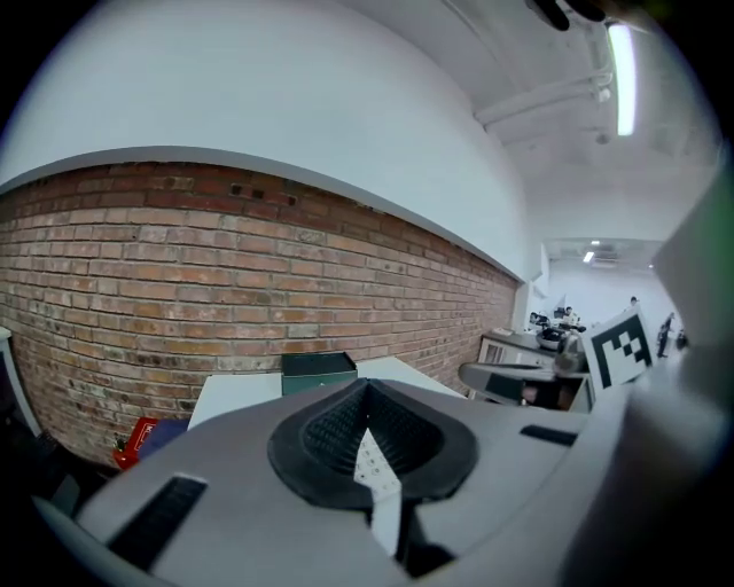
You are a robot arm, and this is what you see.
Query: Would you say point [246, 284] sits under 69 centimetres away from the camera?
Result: yes
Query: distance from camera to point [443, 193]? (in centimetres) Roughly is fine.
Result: approximately 77 centimetres
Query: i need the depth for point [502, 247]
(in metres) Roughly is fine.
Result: approximately 1.31 metres
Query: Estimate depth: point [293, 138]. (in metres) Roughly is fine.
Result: approximately 0.39 metres
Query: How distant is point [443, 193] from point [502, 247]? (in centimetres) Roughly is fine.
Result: approximately 100 centimetres
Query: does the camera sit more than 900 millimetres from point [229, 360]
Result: no
